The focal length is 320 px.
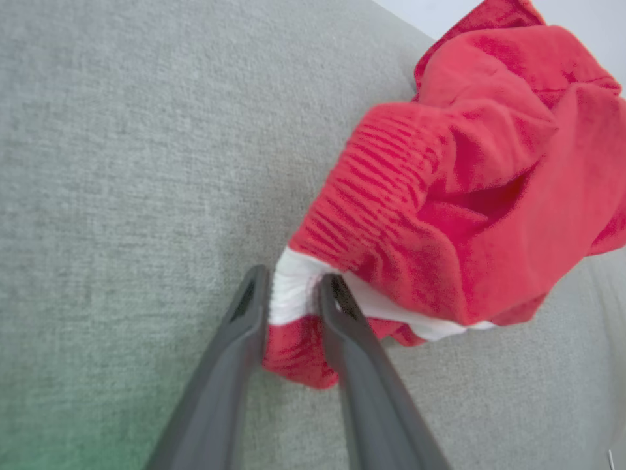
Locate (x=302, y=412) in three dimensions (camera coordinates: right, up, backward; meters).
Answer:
(-0.003, -0.054, -0.099)

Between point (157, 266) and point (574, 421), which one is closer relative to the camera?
point (157, 266)

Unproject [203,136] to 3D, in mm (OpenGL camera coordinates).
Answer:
(-39, 35, -112)

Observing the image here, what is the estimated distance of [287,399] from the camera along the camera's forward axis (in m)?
0.097

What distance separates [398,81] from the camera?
0.739ft

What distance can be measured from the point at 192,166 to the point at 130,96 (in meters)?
0.032

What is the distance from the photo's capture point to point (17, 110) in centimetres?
8.0

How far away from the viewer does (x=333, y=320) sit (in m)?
0.076

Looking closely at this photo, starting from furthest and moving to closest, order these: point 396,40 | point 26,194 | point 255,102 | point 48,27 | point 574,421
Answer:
point 396,40 > point 574,421 > point 255,102 > point 48,27 > point 26,194

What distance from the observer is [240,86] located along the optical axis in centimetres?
13.4

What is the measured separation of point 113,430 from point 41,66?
0.345 feet

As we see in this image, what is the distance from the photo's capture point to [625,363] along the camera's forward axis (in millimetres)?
289

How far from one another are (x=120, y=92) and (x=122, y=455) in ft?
0.343

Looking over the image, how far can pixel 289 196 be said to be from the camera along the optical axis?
0.123 meters

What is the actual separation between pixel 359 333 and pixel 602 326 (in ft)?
1.029

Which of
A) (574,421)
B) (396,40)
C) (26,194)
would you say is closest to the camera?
(26,194)

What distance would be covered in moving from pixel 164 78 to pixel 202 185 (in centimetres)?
4.6

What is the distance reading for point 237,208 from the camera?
0.108m

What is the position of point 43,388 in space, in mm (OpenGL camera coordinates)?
(-58, -33, -65)

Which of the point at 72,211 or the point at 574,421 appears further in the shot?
the point at 574,421

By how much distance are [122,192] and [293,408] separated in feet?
0.266

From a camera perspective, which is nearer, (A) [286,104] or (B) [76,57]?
(B) [76,57]

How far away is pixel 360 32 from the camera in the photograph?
0.762ft
